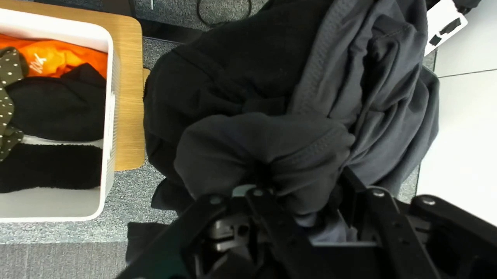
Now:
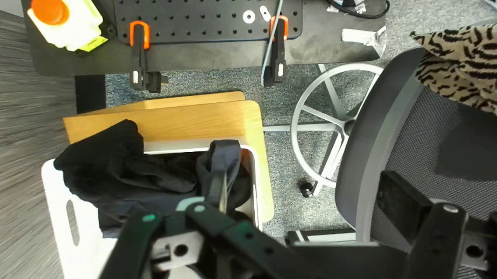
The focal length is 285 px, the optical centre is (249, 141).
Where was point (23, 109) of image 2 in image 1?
out of view
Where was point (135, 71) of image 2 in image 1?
out of view
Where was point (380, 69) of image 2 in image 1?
hidden
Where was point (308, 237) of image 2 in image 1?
hidden
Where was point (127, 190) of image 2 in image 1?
out of view
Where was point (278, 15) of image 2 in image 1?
out of view
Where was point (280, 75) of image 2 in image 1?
out of view
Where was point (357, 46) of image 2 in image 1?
out of view
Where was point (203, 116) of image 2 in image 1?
hidden
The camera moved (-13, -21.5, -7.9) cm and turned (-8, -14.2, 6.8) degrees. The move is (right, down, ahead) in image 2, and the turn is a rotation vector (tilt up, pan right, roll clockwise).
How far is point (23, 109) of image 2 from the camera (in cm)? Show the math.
Same point in image 1: out of view, so can't triangulate
Estimated depth: about 76.1 cm
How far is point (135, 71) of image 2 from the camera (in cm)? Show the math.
Same point in image 1: out of view, so can't triangulate
Estimated depth: about 44.7 cm
